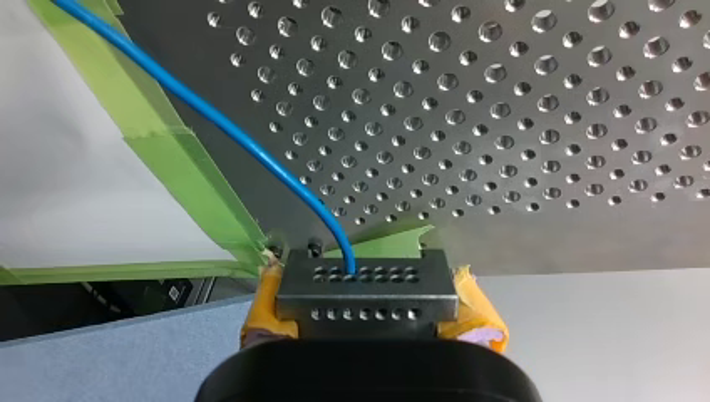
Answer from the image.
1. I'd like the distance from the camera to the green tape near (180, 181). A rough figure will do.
306 millimeters
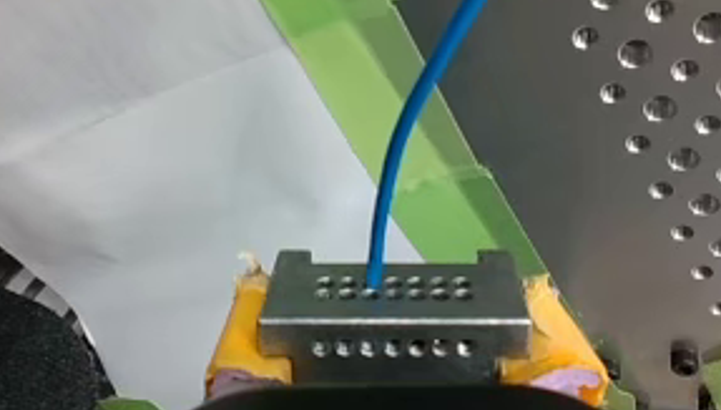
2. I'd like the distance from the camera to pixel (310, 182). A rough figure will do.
279 millimeters
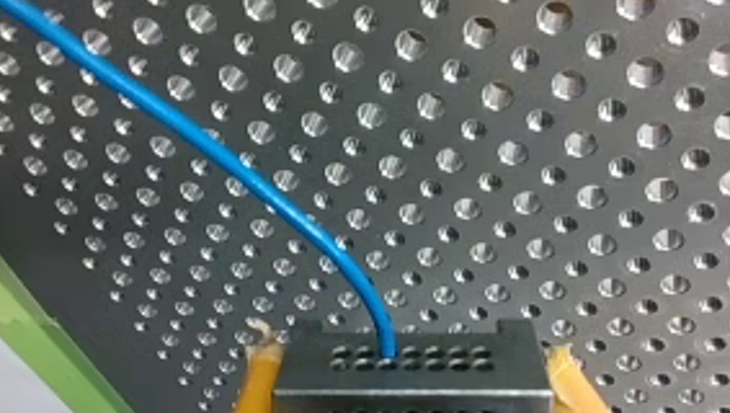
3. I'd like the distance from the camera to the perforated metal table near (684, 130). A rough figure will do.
215 millimeters
